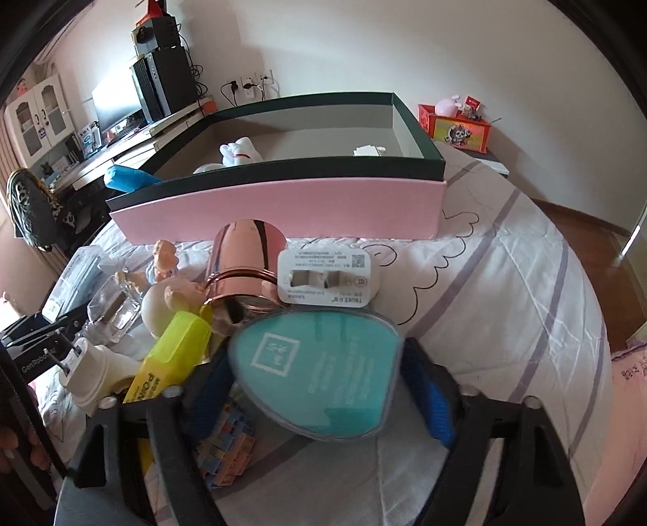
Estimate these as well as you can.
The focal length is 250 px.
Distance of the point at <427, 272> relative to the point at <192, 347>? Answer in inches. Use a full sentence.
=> The real-world distance between the point at <192, 347> and the point at <427, 272> is approximately 5.1 inches.
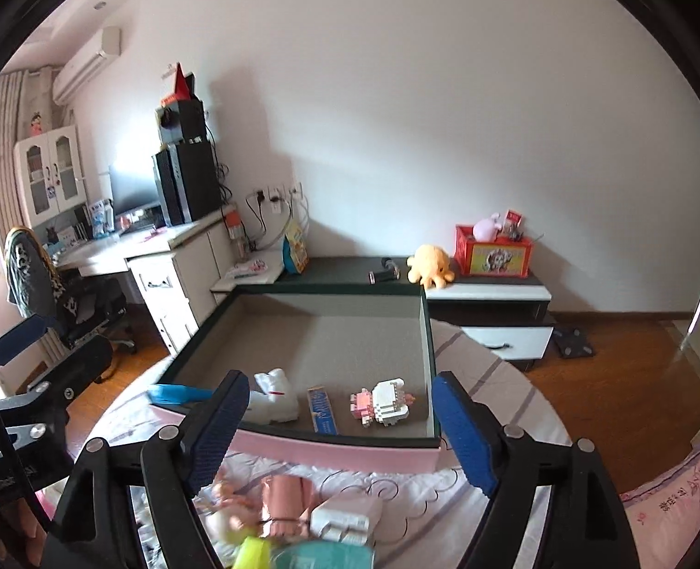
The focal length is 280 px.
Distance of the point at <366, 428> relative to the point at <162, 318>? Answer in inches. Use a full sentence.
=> The real-world distance between the point at <162, 318> and the point at <366, 428> is approximately 48.3 inches.
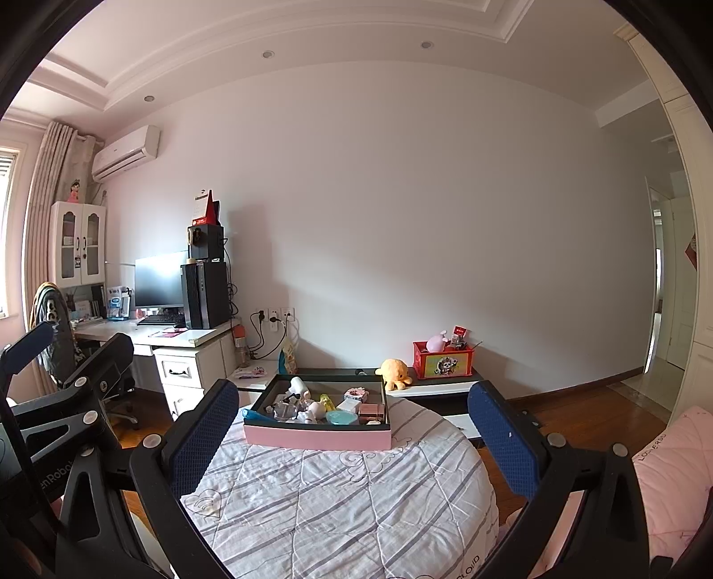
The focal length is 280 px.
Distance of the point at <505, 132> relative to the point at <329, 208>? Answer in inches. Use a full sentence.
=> The real-world distance between the point at <329, 208> and the point at <505, 132> is approximately 56.3 inches.
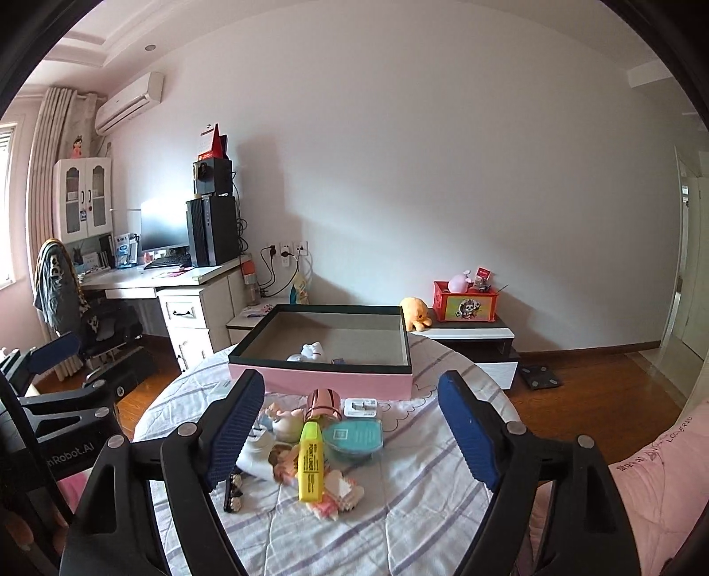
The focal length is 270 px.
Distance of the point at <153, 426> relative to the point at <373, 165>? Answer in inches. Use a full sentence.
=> The real-world distance between the point at <373, 165> and the point at <153, 426> is approximately 58.4 inches.
